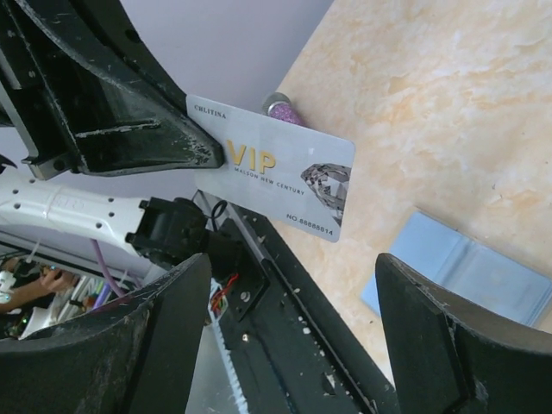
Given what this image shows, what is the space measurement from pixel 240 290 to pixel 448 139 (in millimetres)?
323

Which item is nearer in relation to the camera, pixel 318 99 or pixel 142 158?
pixel 142 158

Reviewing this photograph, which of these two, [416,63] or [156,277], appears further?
[156,277]

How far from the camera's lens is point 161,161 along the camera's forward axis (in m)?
0.20

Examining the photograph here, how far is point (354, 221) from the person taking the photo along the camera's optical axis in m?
0.40

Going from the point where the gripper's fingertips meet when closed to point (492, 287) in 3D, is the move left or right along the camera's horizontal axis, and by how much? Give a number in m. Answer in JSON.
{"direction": "right", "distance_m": 0.145}

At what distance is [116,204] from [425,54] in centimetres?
41.8

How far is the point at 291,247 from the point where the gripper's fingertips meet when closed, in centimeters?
32.9

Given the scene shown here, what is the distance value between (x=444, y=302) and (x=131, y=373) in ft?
0.24

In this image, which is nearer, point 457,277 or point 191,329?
point 191,329

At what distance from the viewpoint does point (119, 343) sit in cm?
7.4

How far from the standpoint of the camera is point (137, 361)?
8.3 cm

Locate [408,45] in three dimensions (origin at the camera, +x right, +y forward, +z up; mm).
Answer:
(167, 459, 204)

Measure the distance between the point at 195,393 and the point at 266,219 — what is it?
0.841 ft

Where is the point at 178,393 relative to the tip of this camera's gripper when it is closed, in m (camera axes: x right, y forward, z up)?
(-0.035, -0.038, -0.033)

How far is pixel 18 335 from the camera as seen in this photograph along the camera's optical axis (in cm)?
125.0

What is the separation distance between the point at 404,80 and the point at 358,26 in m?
0.20

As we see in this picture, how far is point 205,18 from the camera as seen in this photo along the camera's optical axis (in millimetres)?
691

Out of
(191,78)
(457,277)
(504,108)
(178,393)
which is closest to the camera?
(178,393)

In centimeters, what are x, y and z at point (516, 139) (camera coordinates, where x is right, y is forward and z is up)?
(19.8, 29.2, 5.6)

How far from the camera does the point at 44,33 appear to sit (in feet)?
0.60

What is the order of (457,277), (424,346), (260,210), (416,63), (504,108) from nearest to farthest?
(424,346) < (260,210) < (457,277) < (504,108) < (416,63)

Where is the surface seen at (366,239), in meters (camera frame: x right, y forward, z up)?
(0.094, 0.380, -0.033)

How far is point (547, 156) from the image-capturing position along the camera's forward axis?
0.27m

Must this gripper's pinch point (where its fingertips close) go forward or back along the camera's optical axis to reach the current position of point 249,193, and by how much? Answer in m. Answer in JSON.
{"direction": "forward", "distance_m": 0.040}

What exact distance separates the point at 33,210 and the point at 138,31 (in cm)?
36.9

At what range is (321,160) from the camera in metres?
0.15
